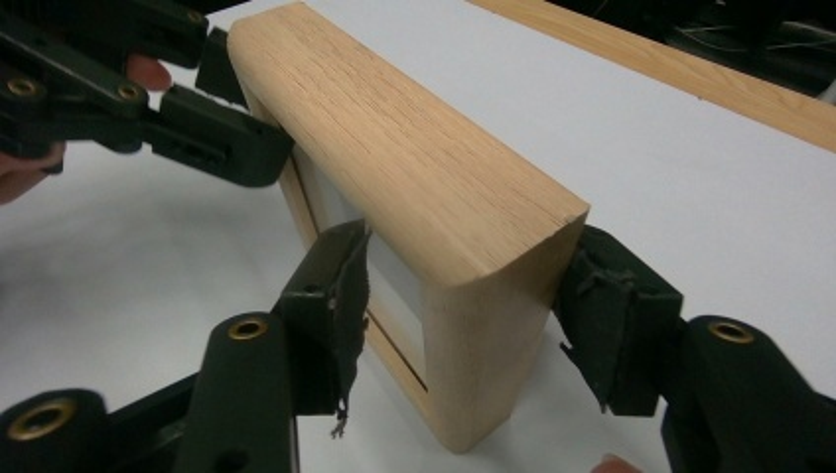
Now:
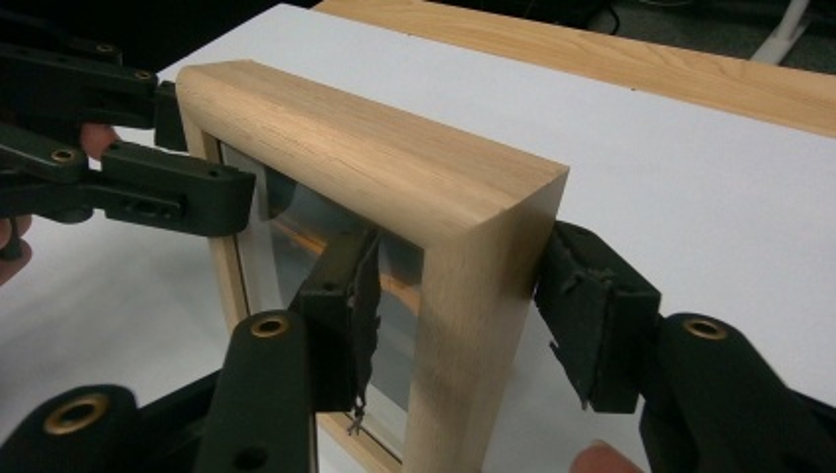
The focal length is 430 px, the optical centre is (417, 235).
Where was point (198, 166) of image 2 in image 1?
moved
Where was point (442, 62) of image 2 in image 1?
[523, 42]
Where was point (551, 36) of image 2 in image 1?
[624, 41]
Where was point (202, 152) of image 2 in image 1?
moved
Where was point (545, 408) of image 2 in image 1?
hidden
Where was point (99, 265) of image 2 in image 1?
hidden
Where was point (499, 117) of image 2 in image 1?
[572, 99]
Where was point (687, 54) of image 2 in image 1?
[750, 79]
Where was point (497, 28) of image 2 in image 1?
[574, 24]
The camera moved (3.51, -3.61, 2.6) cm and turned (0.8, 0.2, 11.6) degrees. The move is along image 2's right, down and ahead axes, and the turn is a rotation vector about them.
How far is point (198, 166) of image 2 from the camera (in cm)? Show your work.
In image 1: it moved, so can't triangulate
Depth ~ 12.7 cm
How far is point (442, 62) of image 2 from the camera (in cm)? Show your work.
In image 1: (523, 42)
Lens distortion: small
Without the rotation = (523, 42) rotated by (-0.8, -0.2, -11.6) degrees = (481, 32)
Shift in x = 481 - 442 = 39 px
Pixels from centre = 481 - 417 = 64 px
Depth = (focal length * move right - pixels from centre * move ahead) / shift = (430 * 3.51 - 64 * 2.6) / 39 = (1509.3 - 166.4) / 39 = 1342.9 / 39 = 34.4 cm
